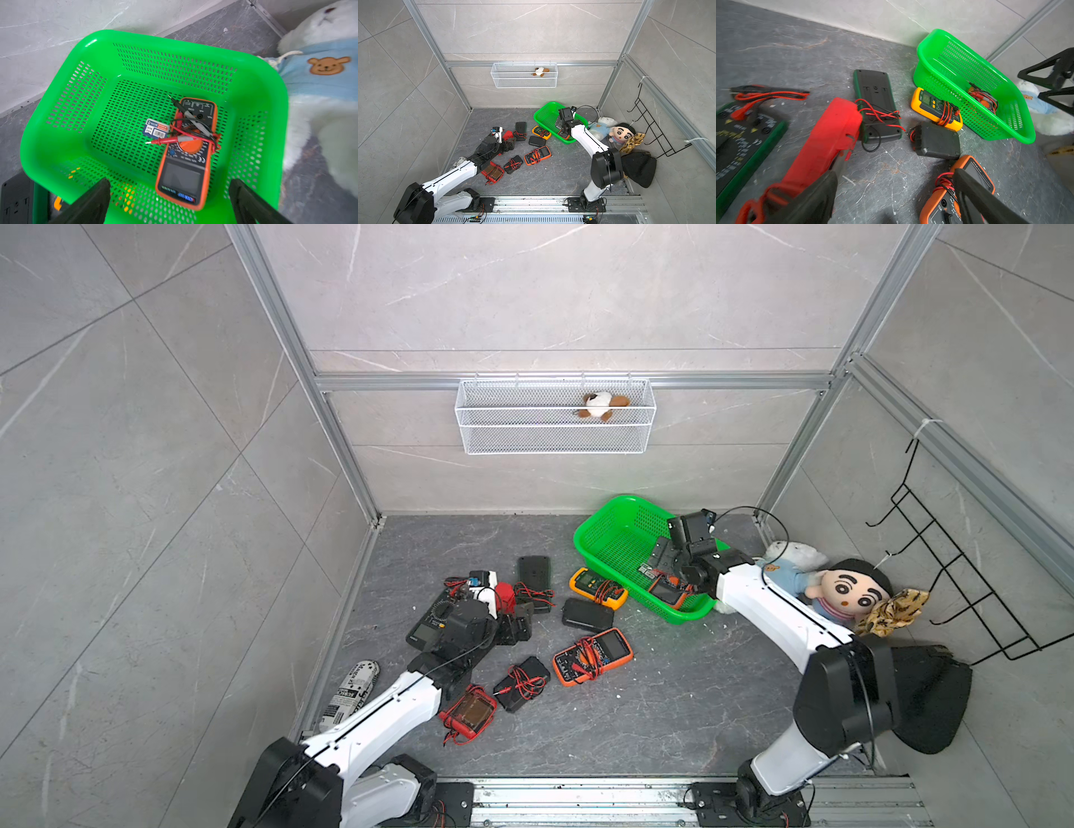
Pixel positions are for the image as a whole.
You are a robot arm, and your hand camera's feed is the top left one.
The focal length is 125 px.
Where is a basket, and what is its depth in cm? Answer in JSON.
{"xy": [174, 46], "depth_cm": 21.4}
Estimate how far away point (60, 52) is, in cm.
30.2
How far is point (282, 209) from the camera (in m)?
0.209
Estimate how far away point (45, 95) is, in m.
0.221
